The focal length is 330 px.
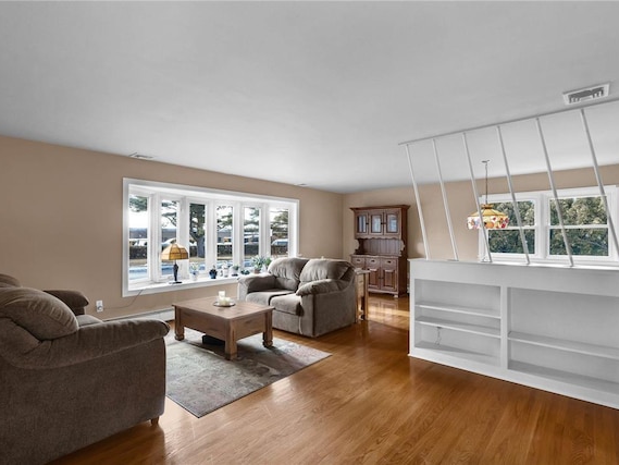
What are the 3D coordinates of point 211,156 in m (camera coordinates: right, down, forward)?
(-1.33, -1.04, 4.58)

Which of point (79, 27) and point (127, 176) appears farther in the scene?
point (127, 176)

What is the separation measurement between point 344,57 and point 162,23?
1.01 metres

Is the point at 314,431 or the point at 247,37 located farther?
the point at 314,431

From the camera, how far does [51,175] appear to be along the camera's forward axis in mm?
4017

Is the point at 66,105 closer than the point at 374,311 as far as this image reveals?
Yes

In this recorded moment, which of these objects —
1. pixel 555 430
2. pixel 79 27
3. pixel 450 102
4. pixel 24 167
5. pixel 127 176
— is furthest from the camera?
pixel 127 176

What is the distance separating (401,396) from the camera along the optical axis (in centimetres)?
268

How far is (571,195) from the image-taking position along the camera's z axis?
17.6 ft

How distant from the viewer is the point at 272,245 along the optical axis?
700 cm

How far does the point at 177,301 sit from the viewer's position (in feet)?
17.2

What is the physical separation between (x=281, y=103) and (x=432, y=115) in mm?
1395

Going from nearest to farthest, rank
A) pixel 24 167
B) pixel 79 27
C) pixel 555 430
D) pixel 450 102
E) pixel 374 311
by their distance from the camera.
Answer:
pixel 79 27
pixel 555 430
pixel 450 102
pixel 24 167
pixel 374 311

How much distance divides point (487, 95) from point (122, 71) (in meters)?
2.67

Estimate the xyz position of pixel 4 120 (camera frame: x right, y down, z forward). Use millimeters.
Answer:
(-2851, -1052, 3220)

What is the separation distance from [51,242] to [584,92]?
5461mm

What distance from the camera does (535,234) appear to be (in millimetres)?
5797

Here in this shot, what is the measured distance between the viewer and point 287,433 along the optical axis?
2207 millimetres

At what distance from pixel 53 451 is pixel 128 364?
540 mm

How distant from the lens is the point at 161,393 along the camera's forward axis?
7.72 ft

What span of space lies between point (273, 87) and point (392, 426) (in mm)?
2547

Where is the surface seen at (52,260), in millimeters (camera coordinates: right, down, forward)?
(-3012, 332, 4018)

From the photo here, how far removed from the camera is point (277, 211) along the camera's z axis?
23.3 ft
